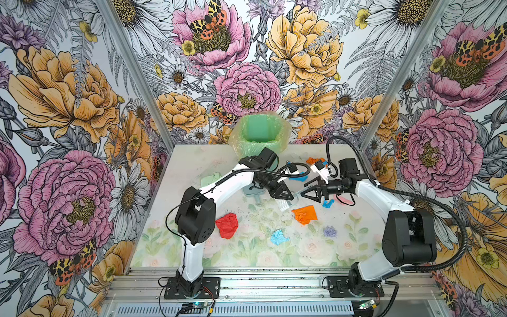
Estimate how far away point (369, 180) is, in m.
0.612
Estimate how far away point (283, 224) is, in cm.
91.7
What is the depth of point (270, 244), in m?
0.861
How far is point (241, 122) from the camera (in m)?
0.958
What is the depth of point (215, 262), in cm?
81.2
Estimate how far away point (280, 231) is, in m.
0.880
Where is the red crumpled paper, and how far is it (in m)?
(227, 224), 0.887 m
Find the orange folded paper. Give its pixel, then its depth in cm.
(304, 215), 91.3 cm
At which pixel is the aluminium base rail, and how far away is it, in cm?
(280, 291), 75.6 cm
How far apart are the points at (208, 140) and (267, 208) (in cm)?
57.0
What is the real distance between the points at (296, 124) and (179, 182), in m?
0.714
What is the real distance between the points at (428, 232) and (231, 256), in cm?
66.2
